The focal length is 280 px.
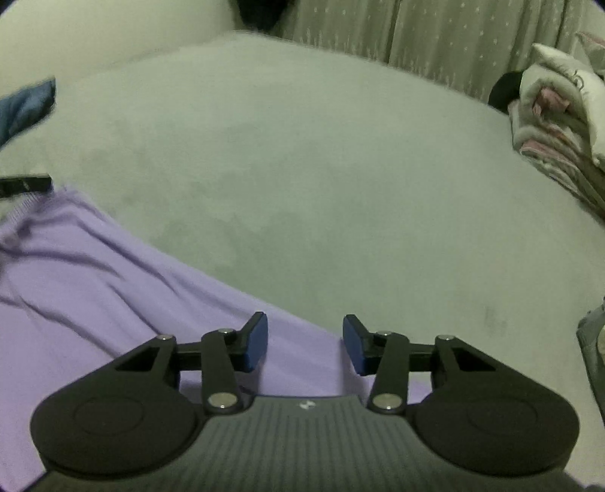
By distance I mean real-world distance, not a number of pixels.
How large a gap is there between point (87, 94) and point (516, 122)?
1212mm

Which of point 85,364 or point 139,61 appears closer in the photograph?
point 85,364

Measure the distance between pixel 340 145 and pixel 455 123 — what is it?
15.84 inches

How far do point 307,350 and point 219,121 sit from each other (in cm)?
33.8

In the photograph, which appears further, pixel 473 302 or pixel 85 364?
pixel 473 302

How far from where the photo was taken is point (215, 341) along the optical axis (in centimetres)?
9.0

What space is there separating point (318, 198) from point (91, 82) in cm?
89.1

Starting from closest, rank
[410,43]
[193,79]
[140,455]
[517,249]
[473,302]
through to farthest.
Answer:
[140,455], [473,302], [517,249], [193,79], [410,43]

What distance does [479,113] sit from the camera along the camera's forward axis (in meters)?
0.736

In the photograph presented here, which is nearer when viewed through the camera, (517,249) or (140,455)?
(140,455)

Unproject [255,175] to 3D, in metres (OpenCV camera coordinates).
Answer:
(-0.050, -0.078, 0.276)

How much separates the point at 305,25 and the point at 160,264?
247.2cm

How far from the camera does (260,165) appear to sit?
11.40 inches

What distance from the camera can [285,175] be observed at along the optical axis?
0.283 metres

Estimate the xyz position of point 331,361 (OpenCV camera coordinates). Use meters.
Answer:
(0.015, 0.062, 0.155)

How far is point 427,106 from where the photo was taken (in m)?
0.595

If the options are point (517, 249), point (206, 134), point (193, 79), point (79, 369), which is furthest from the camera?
point (193, 79)

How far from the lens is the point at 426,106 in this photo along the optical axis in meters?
0.600

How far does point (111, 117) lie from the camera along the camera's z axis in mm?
365

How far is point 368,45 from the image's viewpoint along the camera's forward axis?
67.35 inches

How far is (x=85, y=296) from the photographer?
156 millimetres

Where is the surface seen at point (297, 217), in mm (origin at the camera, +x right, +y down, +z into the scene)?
(-7, -30, 240)

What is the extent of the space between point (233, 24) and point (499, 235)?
8.534ft
